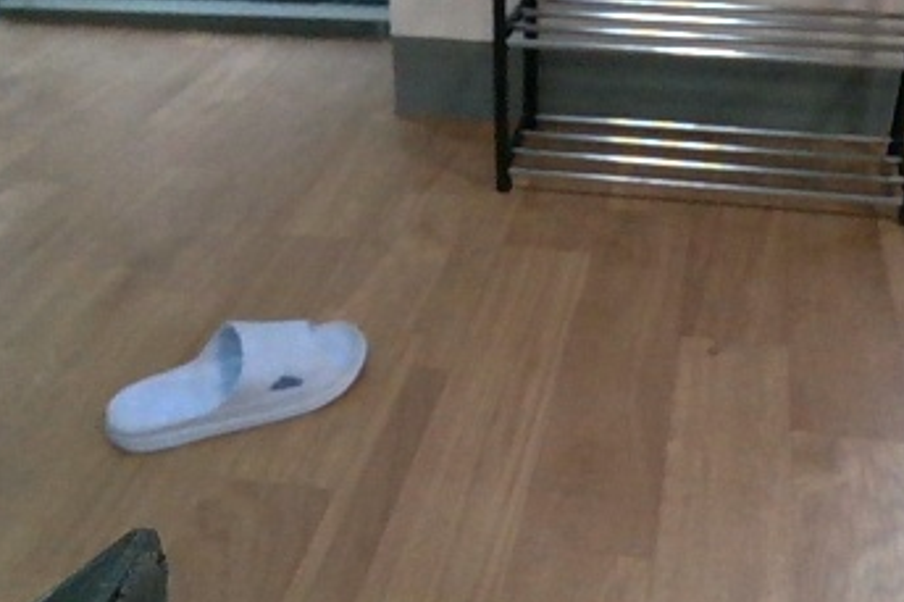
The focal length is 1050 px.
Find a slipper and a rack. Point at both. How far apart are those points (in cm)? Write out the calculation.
Slipper: at (261, 371), depth ≈ 92.7 cm
Rack: at (729, 161), depth ≈ 138.4 cm
Offset in the image plane ≈ 57.0 cm
Depth offset = 138.4 - 92.7 = 45.7 cm
Straight-line distance = √(offset in the image plane² + depth offset²) = √(57.0² + 45.7²) = 73.1 cm
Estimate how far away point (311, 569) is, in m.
0.792
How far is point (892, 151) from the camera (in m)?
1.405
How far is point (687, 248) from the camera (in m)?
1.199
